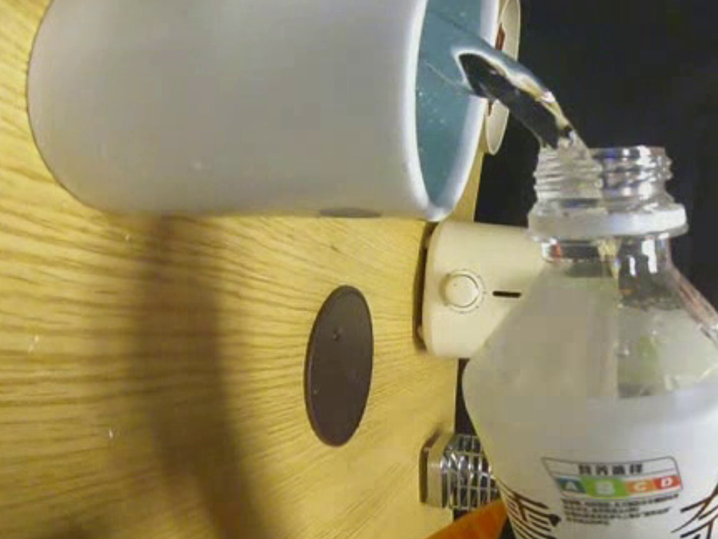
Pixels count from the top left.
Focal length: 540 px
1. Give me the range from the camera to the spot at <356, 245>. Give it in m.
0.323
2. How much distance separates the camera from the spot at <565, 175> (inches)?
3.4
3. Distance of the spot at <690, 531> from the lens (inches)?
3.0
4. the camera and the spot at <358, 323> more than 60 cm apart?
Nope
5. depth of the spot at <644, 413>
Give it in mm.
71
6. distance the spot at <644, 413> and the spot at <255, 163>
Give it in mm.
78
